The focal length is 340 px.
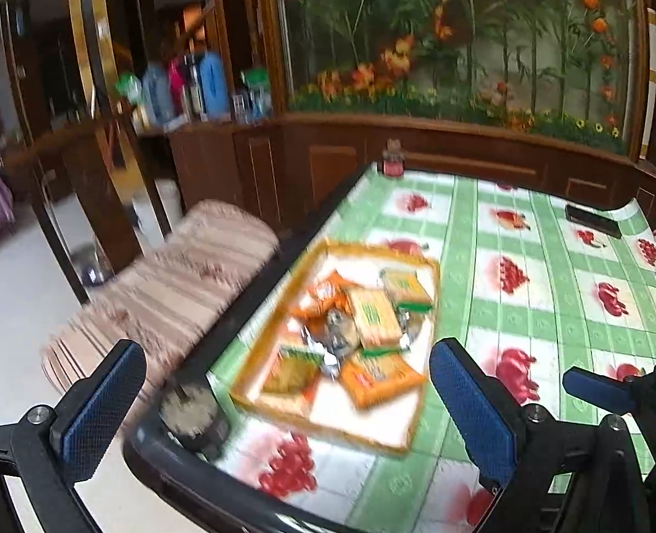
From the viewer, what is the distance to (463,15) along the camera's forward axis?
103.2 centimetres

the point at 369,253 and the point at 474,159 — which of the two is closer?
the point at 369,253

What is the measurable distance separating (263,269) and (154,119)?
4.904 feet

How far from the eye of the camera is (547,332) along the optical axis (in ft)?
1.298

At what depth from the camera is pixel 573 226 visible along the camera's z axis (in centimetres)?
60.5

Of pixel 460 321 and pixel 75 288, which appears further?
pixel 75 288

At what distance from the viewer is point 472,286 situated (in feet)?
1.588

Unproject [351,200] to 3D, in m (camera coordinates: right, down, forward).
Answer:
(0.051, -0.136, 0.696)

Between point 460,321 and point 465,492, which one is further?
point 460,321

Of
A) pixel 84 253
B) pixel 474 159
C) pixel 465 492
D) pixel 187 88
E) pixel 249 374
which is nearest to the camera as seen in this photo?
pixel 465 492

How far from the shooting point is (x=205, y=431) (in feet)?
0.869

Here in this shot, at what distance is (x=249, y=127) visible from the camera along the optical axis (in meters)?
1.444

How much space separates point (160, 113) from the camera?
4.894 feet

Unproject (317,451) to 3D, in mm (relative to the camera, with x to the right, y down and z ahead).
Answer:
(-5, 183, 299)

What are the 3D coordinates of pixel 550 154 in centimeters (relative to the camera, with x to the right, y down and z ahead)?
(101.4, -46.8, 121.4)

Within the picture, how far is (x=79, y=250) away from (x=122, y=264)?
1.550 m

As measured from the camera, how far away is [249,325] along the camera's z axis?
42.6 centimetres

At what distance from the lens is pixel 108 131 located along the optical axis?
5.425 feet

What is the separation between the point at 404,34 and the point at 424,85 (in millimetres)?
247

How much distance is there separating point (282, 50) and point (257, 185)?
2.283 feet

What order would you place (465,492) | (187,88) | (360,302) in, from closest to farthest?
(465,492) → (360,302) → (187,88)

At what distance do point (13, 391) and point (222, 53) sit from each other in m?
1.940

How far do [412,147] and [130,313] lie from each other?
127.6 centimetres
